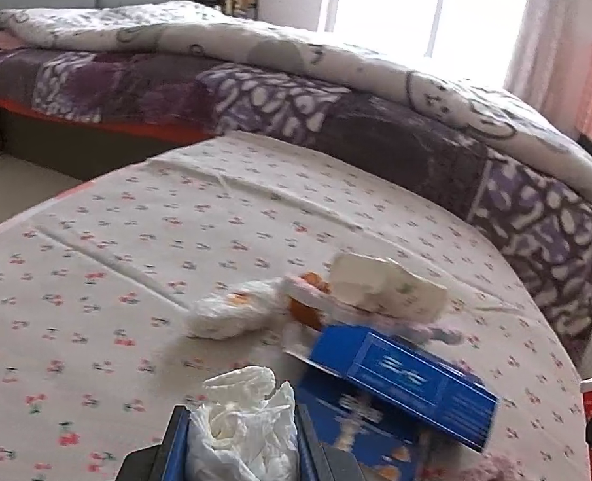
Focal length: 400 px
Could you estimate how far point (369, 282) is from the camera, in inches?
About 11 inches from the camera.
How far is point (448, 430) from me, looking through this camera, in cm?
Somewhere near 22 centimeters.
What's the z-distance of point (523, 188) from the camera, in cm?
Maybe 56 centimeters.
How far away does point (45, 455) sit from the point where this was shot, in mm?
Estimated at 182 millimeters.
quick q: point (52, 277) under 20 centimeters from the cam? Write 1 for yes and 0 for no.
0
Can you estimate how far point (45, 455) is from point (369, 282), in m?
They're about 0.24 meters apart.
